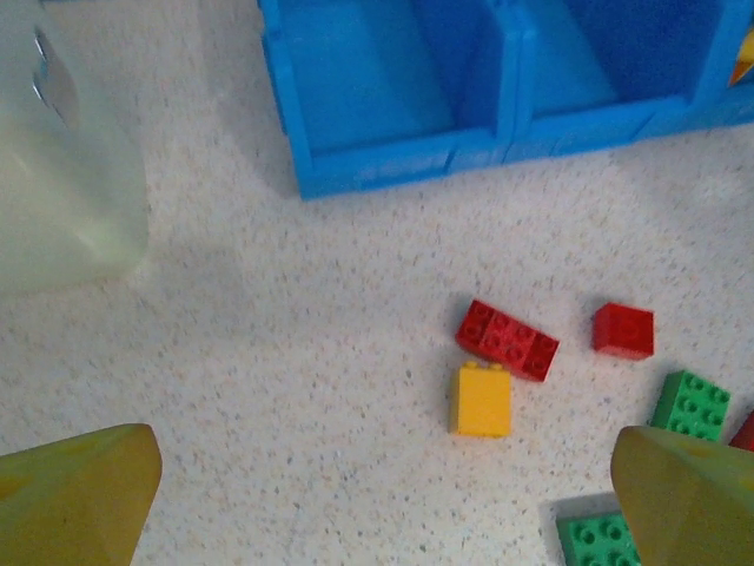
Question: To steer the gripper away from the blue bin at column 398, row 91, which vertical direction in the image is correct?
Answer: down

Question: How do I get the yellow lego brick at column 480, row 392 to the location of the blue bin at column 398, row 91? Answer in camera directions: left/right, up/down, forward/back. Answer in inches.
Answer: 1.7 inches left, 9.2 inches up, 4.6 inches forward

